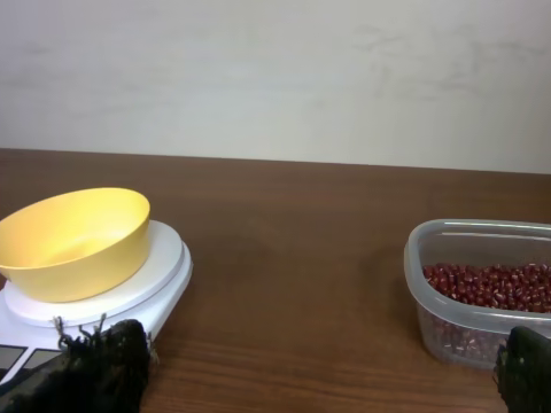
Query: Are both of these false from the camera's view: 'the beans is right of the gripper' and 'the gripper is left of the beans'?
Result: No.
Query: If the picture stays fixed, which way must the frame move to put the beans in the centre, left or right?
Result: Right.
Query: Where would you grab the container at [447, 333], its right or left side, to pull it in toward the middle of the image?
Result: Left.
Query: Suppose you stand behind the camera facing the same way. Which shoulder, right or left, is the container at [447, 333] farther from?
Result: Left.
